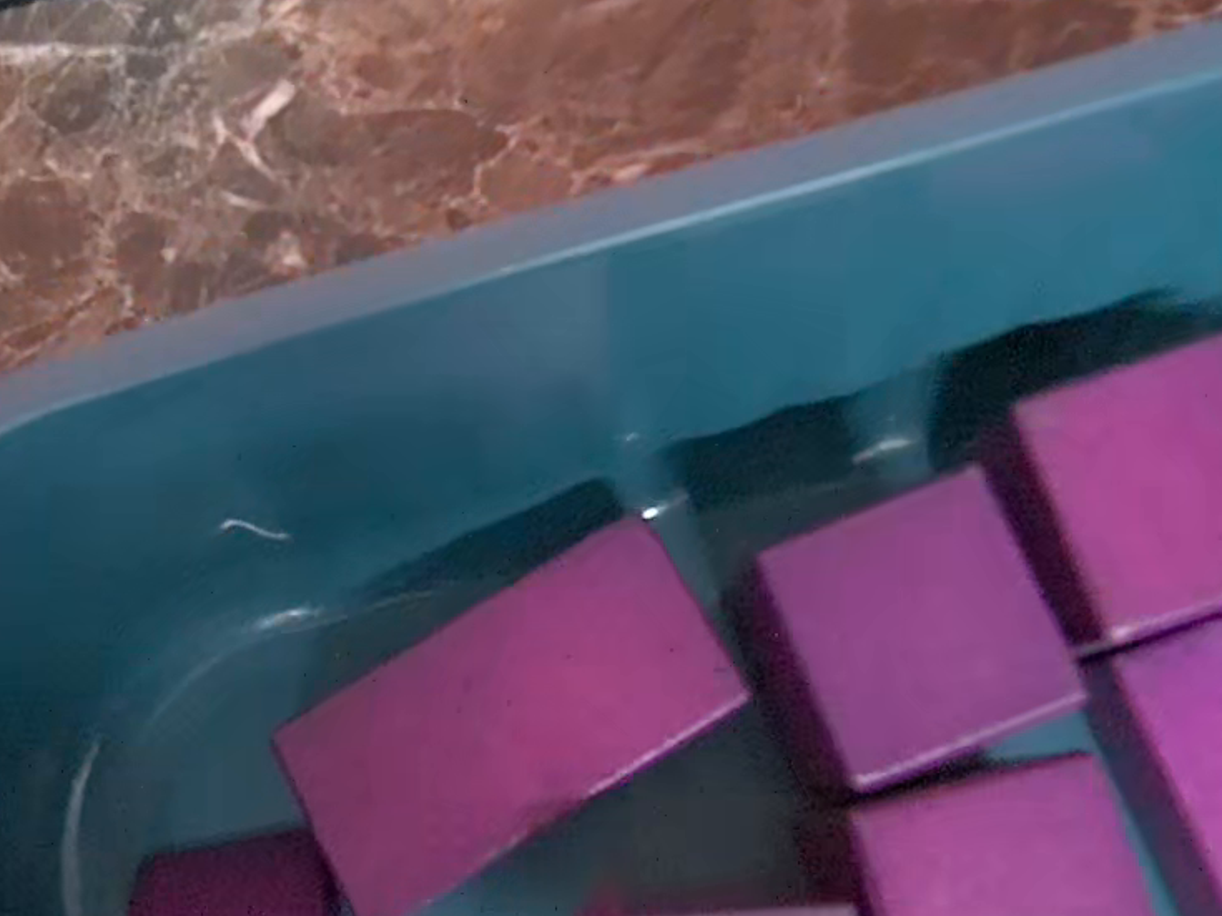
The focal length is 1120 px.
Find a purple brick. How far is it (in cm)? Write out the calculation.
Position in the image: (579, 674)
Edges: (318, 837), (697, 603)
Size in pixels = √((697 - 318)² + (837 - 603)²) = 445 px
Real size ≈ 5.8 cm
Depth = focal length × real size / size in pixels = 1120 × 5.8 / 445 = 14.6 cm
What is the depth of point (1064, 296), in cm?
13.7
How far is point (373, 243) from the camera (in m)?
0.184
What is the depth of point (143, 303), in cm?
18.7
